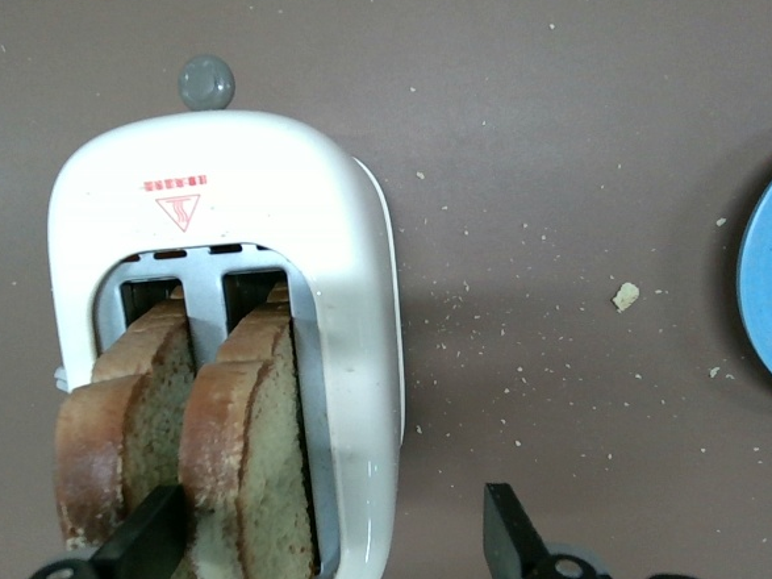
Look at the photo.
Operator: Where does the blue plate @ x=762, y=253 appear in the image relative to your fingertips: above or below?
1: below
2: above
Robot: 2
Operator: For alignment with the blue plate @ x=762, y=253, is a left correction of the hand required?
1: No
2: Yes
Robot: 1
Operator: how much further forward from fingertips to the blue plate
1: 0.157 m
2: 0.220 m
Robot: 1
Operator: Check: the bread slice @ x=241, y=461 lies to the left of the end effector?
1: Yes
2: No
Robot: 1
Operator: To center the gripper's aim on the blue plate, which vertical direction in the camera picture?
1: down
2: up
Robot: 2
